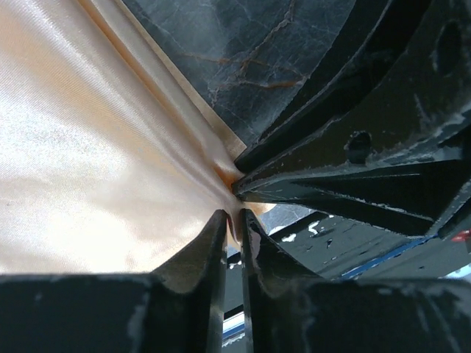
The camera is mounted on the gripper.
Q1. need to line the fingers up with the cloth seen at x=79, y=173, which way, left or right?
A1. left

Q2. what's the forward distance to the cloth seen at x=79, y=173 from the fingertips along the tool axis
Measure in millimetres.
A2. 20 millimeters

